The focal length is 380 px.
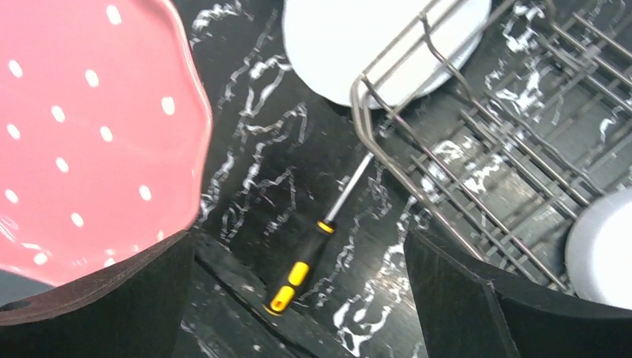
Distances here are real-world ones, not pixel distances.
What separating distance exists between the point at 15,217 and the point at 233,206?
213 millimetres

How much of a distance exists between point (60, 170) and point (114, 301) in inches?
6.46

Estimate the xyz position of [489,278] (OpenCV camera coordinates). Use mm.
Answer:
(42, 24, 92)

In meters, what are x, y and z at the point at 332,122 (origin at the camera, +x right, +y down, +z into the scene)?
(0.017, -0.056, 0.381)

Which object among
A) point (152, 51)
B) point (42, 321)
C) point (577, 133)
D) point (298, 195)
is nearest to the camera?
point (42, 321)

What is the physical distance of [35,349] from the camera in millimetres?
58

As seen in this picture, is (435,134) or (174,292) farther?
(435,134)

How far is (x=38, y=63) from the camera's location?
196mm

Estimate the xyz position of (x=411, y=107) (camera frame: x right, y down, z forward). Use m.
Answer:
(0.088, -0.067, 0.355)

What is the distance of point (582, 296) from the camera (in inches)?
10.68

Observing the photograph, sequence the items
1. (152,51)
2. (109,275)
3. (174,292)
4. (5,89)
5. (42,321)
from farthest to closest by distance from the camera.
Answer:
(5,89) → (152,51) → (174,292) → (109,275) → (42,321)

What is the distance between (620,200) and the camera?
265mm

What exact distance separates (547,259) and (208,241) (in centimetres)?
33.1

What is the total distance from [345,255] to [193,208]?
20.1 cm

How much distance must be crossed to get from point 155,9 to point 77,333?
0.152 metres

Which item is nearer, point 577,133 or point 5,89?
point 5,89

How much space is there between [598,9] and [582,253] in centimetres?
19.8

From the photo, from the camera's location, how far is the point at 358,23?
347 millimetres

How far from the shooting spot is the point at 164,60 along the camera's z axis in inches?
7.14

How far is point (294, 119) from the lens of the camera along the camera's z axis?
39.6 cm

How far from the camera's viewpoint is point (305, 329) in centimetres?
37.6

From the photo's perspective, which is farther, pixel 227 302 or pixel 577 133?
pixel 227 302

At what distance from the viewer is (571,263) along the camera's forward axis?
278 millimetres
